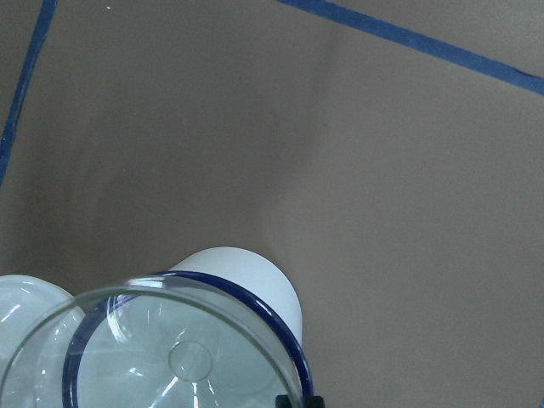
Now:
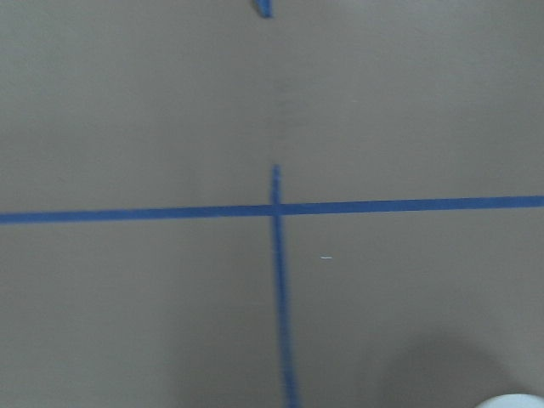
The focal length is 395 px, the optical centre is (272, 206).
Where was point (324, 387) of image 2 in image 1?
[72, 173]
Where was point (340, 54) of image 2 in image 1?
out of view
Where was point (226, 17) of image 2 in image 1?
out of view
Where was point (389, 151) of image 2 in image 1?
out of view
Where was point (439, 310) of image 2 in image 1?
[240, 134]
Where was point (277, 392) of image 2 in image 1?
[18, 158]
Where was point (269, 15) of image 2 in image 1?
out of view
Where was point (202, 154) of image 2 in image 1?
out of view
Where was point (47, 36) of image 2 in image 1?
out of view
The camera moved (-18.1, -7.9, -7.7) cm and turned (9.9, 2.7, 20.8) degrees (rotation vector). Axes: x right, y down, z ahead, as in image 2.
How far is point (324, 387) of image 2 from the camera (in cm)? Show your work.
Same point in image 1: (72, 173)
Lens distortion: small
Corrected for the turn = (72, 173) rotated by (-9.9, -2.7, -20.8) degrees = (59, 320)
Disparity in x = 59 − 324 = -265 px
Pixels from centre = 59 − 272 = -213 px
Depth = (focal length × move right − pixels from centre × move ahead) ÷ disparity = (395 × (-18.1) − (-213) × (-7.7)) ÷ (-265) = (-7149.5 − 1640.1) ÷ (-265) = -8789.6 ÷ (-265) = 33.2 cm
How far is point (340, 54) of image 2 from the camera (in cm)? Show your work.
Same point in image 1: out of view, so can't triangulate
Depth ≈ 35.0 cm
